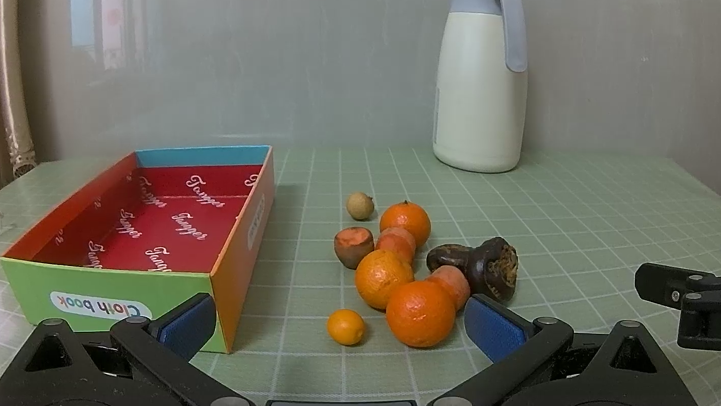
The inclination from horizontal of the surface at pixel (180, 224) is 1°.
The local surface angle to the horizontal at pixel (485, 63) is 88°.
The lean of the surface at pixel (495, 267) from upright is 45°.
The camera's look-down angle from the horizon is 25°.
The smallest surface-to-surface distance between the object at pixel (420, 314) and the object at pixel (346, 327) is 1.4cm.
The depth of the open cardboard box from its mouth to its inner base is 5.8cm.
